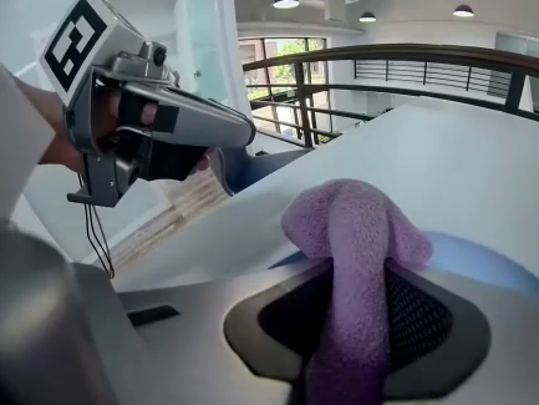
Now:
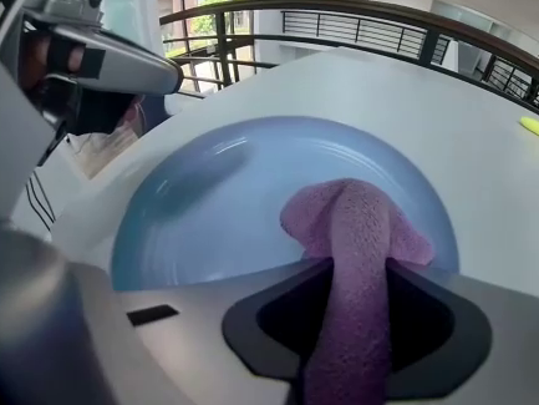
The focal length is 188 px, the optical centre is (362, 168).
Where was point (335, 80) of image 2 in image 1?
[430, 144]
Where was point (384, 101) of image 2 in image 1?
[492, 175]
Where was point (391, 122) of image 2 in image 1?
[510, 211]
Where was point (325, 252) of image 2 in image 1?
on the gripper
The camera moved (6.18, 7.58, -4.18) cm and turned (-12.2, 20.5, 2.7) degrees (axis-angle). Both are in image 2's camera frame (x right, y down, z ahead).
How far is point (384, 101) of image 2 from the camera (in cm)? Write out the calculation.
Match in image 1: (492, 175)
Lens distortion: too large to triangulate
Estimated depth: about 37.8 cm
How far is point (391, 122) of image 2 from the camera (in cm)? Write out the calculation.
Match in image 1: (510, 211)
Lens distortion: too large to triangulate
Estimated depth: about 31.6 cm
